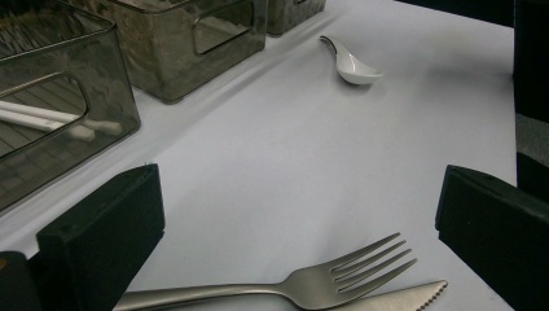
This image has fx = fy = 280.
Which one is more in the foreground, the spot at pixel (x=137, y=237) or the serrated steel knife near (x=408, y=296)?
The spot at pixel (x=137, y=237)

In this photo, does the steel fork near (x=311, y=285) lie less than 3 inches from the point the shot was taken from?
No

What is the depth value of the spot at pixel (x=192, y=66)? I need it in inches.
9.4 inches

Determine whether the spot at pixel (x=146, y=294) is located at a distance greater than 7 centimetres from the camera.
Yes

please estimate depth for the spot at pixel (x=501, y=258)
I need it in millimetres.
64 millimetres

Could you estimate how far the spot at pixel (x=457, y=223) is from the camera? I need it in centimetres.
7.3 centimetres

